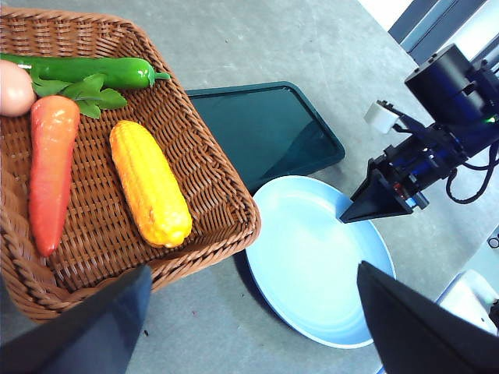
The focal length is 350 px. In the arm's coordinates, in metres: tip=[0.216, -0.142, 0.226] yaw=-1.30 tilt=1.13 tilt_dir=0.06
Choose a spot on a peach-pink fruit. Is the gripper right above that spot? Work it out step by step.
Peach-pink fruit: pixel (12, 85)
Going straight down, the gripper lands: below the image
Error right in the image ≈ -0.168 m
Error up in the image ≈ 0.205 m
Image right, in the arm's axes = (cos(yaw), sin(yaw)) = (cos(-1.30), sin(-1.30)) = (0.267, -0.964)
Image up, in the arm's axes = (-sin(yaw), cos(yaw)) = (0.964, 0.267)
Move = error right · image right + error up · image up = -0.168 · (0.267, -0.964) + 0.205 · (0.964, 0.267) = (0.153, 0.217) m
New position = tip + move = (0.216, -0.142) + (0.153, 0.217) = (0.369, 0.075) m
Distance to move = √(0.153² + 0.217²) = 0.266 m
Lined up (within 0.02 m)? 0.266 ≥ 0.02, so no
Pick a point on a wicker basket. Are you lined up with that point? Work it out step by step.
Wicker basket: pixel (226, 233)
Going straight down, the gripper lands: below the image
Error right in the image ≈ 0.036 m
Error up in the image ≈ 0.123 m
Image right, in the arm's axes = (cos(yaw), sin(yaw)) = (cos(-1.30), sin(-1.30)) = (0.267, -0.964)
Image up, in the arm's axes = (-sin(yaw), cos(yaw)) = (0.964, 0.267)
Move = error right · image right + error up · image up = 0.036 · (0.267, -0.964) + 0.123 · (0.964, 0.267) = (0.128, -0.002) m
New position = tip + move = (0.216, -0.142) + (0.128, -0.002) = (0.344, -0.144) m
Distance to move = √(0.128² + (-0.002)²) = 0.128 m
Lined up (within 0.02 m)? 0.128 ≥ 0.02, so no
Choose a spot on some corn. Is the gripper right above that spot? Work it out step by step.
Corn: pixel (150, 182)
Going straight down, the gripper lands: below the image
Error right in the image ≈ -0.039 m
Error up in the image ≈ 0.147 m
Image right, in the arm's axes = (cos(yaw), sin(yaw)) = (cos(-1.30), sin(-1.30)) = (0.267, -0.964)
Image up, in the arm's axes = (-sin(yaw), cos(yaw)) = (0.964, 0.267)
Move = error right · image right + error up · image up = -0.039 · (0.267, -0.964) + 0.147 · (0.964, 0.267) = (0.131, 0.077) m
New position = tip + move = (0.216, -0.142) + (0.131, 0.077) = (0.347, -0.065) m
Distance to move = √(0.131² + 0.077²) = 0.152 m
Lined up (within 0.02 m)? 0.152 ≥ 0.02, so no
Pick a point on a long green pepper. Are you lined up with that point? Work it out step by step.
Long green pepper: pixel (79, 70)
Going straight down, the gripper lands: below the image
Error right in the image ≈ -0.130 m
Error up in the image ≈ 0.255 m
Image right, in the arm's axes = (cos(yaw), sin(yaw)) = (cos(-1.30), sin(-1.30)) = (0.267, -0.964)
Image up, in the arm's axes = (-sin(yaw), cos(yaw)) = (0.964, 0.267)
Move = error right · image right + error up · image up = -0.130 · (0.267, -0.964) + 0.255 · (0.964, 0.267) = (0.211, 0.193) m
New position = tip + move = (0.216, -0.142) + (0.211, 0.193) = (0.427, 0.051) m
Distance to move = √(0.211² + 0.193²) = 0.286 m
Lined up (within 0.02 m)? 0.286 ≥ 0.02, so no
